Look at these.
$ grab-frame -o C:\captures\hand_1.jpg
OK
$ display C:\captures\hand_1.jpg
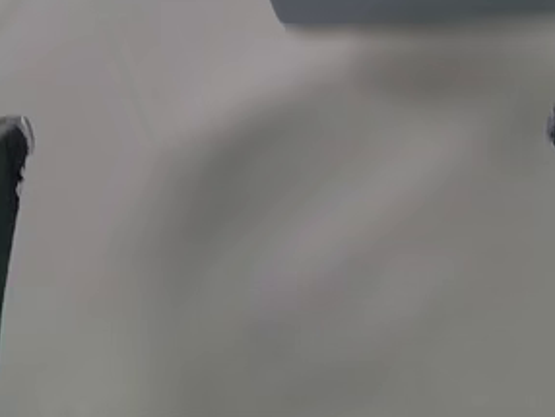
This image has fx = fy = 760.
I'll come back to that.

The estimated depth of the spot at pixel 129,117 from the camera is 181 mm.
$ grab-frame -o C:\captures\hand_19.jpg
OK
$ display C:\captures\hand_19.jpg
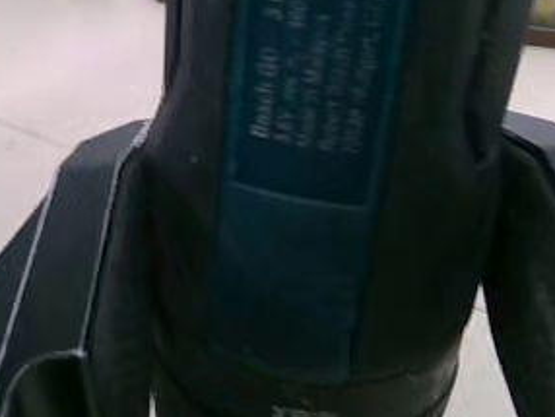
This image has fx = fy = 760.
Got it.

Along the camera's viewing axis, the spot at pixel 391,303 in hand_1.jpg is 151 mm out.
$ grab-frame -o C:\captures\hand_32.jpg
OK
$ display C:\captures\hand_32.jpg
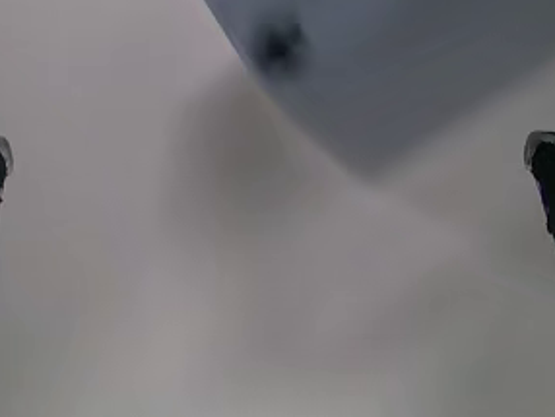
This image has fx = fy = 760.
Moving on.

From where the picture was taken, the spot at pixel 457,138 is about 140 mm away.
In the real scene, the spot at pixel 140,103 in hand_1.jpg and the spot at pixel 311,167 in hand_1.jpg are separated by 46 mm, point to point.
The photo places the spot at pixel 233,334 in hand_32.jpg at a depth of 150 mm.
